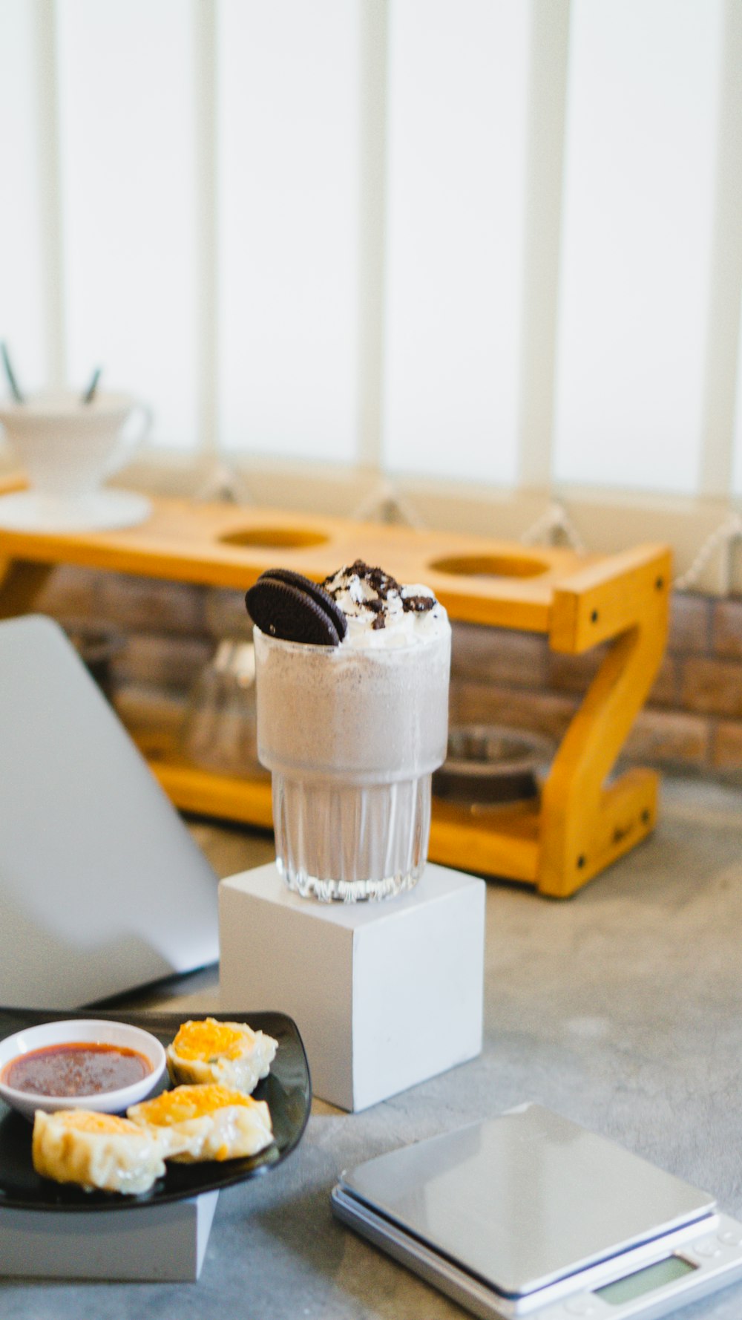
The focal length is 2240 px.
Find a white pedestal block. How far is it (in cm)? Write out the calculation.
Position in the image: (362, 977)
Edge pixels: (220, 938), (481, 1011)
Apparent size = √((481 − 220)² + (1011 − 938)²) = 271 px
True size ≈ 12.1 cm
Distance from the camera = focal length × true size ÷ apparent size = 2240 × 12.1 ÷ 271 = 100.0 cm
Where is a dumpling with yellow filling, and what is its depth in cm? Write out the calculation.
Position in the image: (206, 1122)
Edge pixels: (127, 1113), (272, 1129)
Apparent size = √((272 − 127)² + (1129 − 1113)²) = 146 px
True size ≈ 5.7 cm
Distance from the camera = focal length × true size ÷ apparent size = 2240 × 5.7 ÷ 146 = 87.5 cm
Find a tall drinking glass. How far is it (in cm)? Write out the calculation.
Position in the image: (352, 759)
Edge pixels: (350, 899), (352, 648)
Apparent size = √((352 − 350)² + (899 − 648)²) = 251 px
True size ≈ 10.9 cm
Distance from the camera = focal length × true size ÷ apparent size = 2240 × 10.9 ÷ 251 = 97.3 cm
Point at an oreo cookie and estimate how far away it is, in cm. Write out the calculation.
Position in the image: (294, 609)
Edge pixels: (250, 588), (345, 634)
Apparent size = √((345 − 250)² + (634 − 588)²) = 106 px
True size ≈ 4.5 cm
Distance from the camera = focal length × true size ÷ apparent size = 2240 × 4.5 ÷ 106 = 95.1 cm
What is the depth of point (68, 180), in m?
1.544
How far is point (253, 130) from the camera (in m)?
1.450
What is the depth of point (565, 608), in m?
1.179
